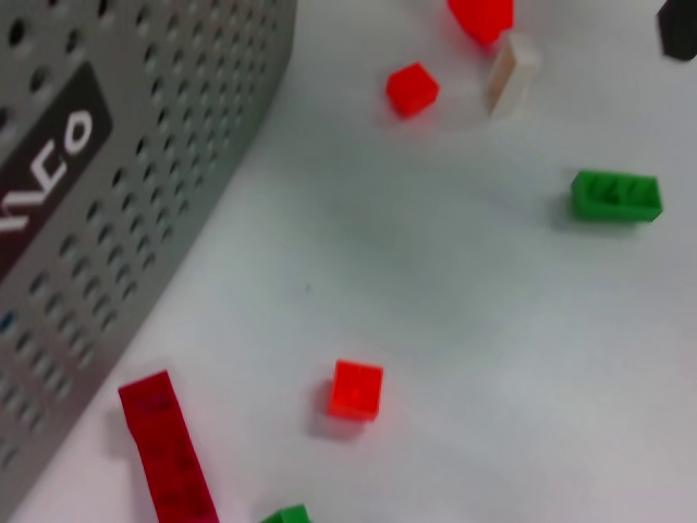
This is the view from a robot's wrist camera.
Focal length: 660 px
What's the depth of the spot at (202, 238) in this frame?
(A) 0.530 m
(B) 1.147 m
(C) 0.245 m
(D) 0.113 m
(C) 0.245 m
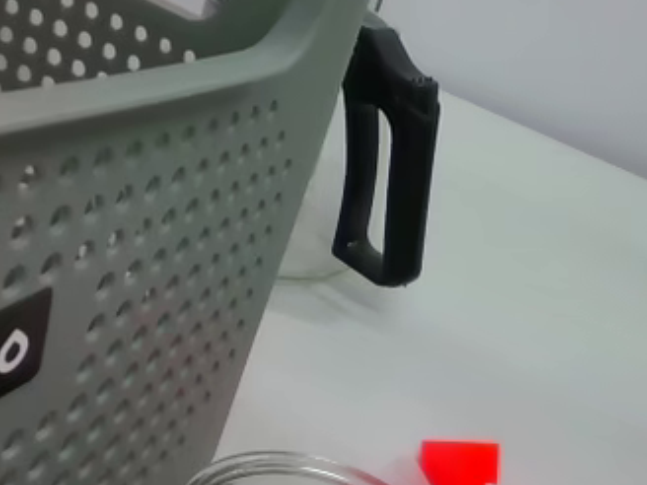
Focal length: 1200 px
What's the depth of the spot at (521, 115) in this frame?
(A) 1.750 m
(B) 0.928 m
(B) 0.928 m
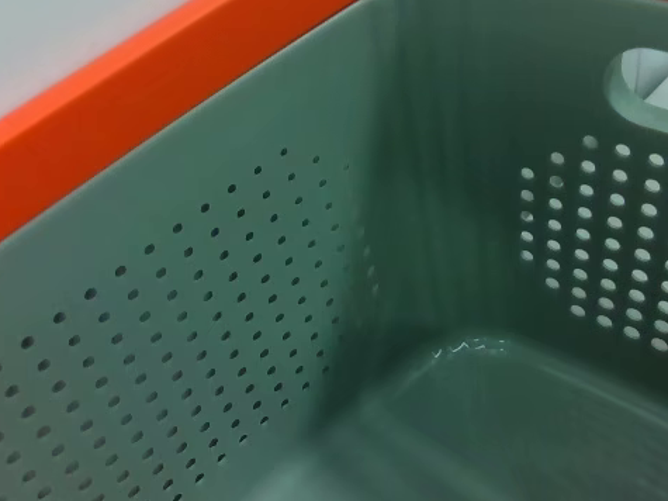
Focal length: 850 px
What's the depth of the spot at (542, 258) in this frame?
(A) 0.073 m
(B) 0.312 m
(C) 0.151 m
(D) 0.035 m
(B) 0.312 m
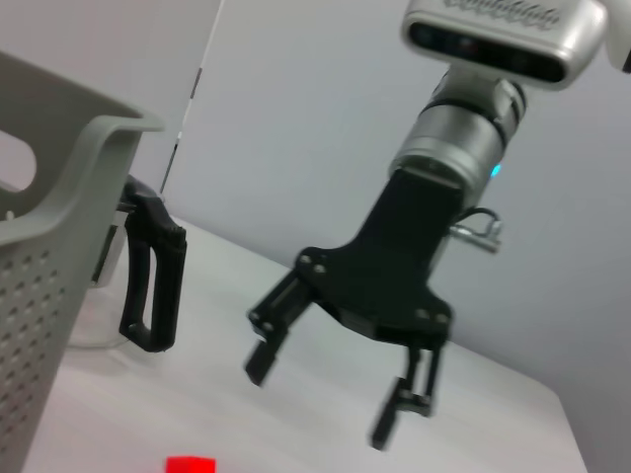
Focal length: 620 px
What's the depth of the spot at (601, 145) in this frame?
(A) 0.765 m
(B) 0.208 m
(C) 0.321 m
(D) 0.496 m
(A) 0.765 m
